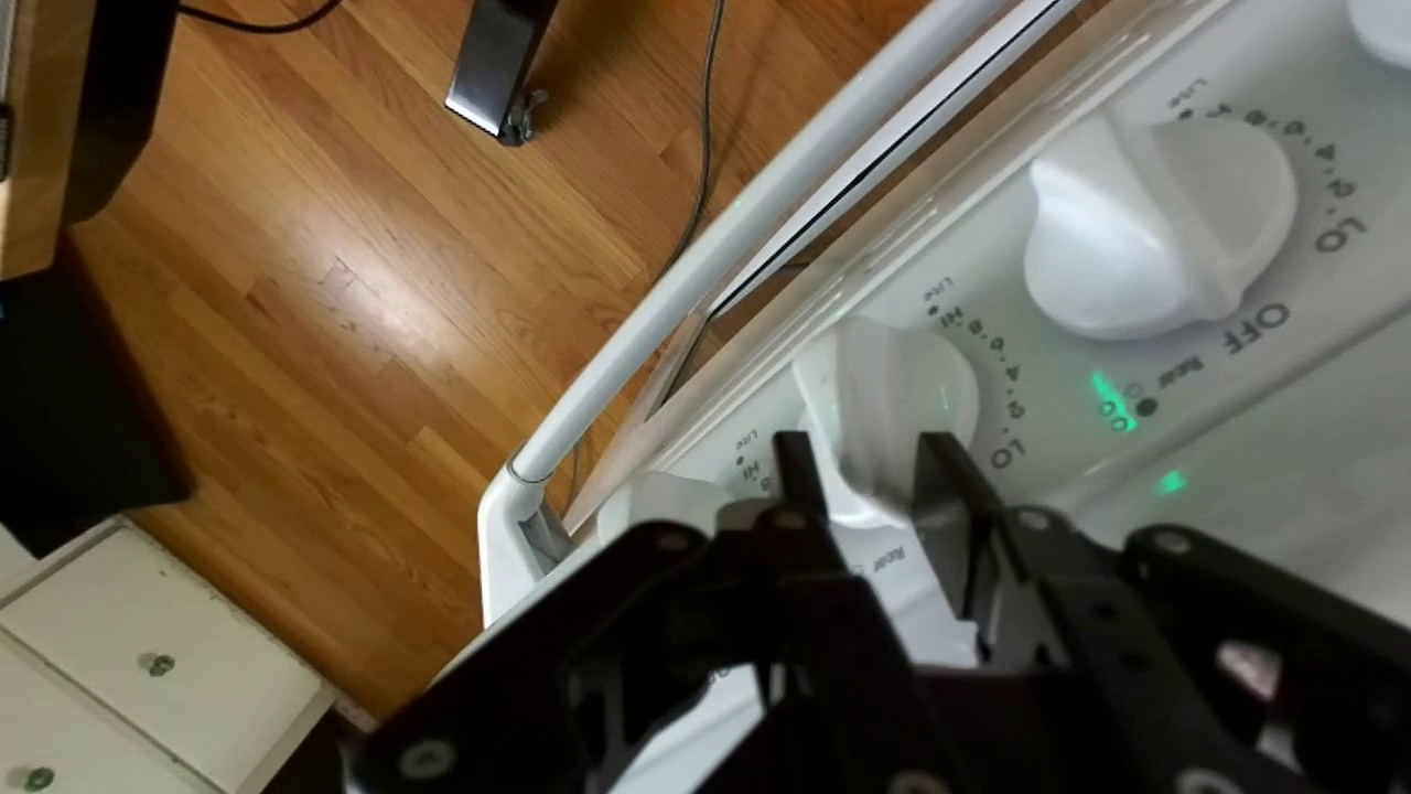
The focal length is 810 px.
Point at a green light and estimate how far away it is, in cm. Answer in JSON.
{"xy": [1119, 417], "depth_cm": 16.0}
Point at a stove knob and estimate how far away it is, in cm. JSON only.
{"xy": [1169, 200], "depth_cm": 14.8}
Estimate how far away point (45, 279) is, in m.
1.314
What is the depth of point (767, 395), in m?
0.251
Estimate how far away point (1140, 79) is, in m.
0.210
